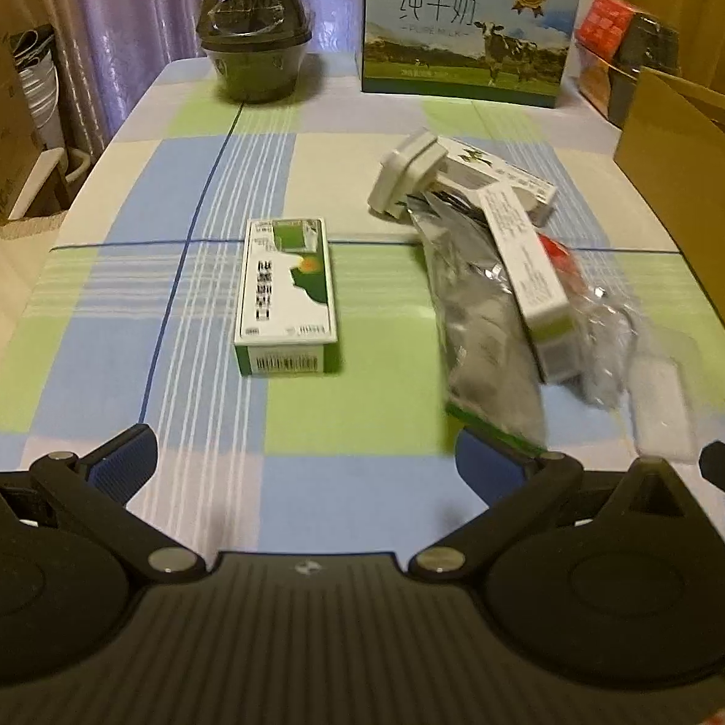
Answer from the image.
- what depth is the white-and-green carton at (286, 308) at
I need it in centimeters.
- Roughly 25.8 cm.
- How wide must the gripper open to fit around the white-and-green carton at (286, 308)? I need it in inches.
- Roughly 2.2 in.
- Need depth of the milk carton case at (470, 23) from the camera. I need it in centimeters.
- Roughly 43.3 cm.
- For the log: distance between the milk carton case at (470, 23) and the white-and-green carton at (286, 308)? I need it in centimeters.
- Roughly 43.4 cm.
